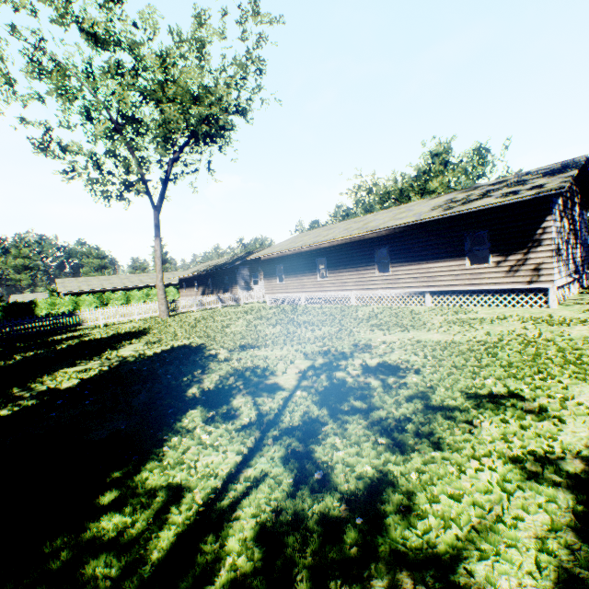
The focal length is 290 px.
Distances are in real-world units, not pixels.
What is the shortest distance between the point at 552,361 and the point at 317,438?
5.22 m

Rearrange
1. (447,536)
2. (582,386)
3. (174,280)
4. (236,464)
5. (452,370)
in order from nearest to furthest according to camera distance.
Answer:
(447,536) < (236,464) < (582,386) < (452,370) < (174,280)

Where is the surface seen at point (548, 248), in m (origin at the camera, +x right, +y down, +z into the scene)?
(9.92, -1.78, 11.52)

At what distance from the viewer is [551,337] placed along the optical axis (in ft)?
24.7

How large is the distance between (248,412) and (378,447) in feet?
7.52

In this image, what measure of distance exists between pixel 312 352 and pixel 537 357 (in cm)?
517

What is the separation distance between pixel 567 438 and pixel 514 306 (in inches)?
464

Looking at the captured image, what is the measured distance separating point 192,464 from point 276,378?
3144 millimetres

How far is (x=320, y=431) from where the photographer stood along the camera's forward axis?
4.12m

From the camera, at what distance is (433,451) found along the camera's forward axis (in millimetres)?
3480

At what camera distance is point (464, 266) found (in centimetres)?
1390

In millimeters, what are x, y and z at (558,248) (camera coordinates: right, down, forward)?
(10814, -1906, 12078)

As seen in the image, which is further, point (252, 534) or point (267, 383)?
point (267, 383)

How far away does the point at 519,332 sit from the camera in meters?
8.44

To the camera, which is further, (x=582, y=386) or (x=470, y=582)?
(x=582, y=386)

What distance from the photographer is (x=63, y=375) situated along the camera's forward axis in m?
8.38

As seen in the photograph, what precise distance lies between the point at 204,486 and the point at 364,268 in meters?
16.4

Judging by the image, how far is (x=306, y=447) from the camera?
3848mm

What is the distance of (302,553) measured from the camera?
2285 millimetres

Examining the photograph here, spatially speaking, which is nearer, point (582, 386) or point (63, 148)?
point (582, 386)

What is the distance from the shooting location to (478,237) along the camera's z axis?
72.7ft

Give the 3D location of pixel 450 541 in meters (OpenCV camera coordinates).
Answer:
(1.19, 1.89, 2.26)

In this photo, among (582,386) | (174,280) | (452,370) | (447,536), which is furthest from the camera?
(174,280)
